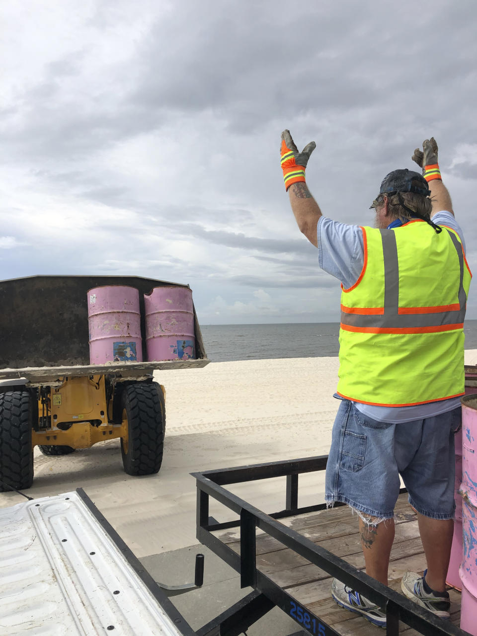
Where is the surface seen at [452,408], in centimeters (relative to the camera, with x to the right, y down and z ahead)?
(98, 42, 232)

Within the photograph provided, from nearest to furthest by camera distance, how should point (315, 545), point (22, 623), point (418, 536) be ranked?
point (22, 623), point (315, 545), point (418, 536)

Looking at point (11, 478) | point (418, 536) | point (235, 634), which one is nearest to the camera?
point (235, 634)

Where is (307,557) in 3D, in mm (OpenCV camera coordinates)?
(280, 966, 2039)

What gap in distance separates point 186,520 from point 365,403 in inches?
135

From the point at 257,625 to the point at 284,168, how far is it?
279 cm

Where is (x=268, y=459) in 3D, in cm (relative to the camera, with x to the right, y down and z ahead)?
(43, 202, 722)

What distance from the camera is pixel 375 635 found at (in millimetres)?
2271

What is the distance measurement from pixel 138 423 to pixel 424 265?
180 inches

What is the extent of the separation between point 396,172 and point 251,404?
33.1 ft

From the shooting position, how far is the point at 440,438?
7.59ft

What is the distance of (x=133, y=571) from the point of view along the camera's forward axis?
186 centimetres

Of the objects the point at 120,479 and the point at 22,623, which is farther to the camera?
the point at 120,479

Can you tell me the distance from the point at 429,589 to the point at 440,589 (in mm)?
59

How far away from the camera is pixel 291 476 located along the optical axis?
3.58 m

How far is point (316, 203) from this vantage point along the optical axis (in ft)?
7.93

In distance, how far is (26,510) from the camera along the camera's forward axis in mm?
2451

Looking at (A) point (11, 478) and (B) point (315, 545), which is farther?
(A) point (11, 478)

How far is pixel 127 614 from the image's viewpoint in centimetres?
160

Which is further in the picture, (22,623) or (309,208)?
(309,208)

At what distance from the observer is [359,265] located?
217cm

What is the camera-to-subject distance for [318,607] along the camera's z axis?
2523 mm

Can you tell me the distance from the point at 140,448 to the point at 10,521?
385cm
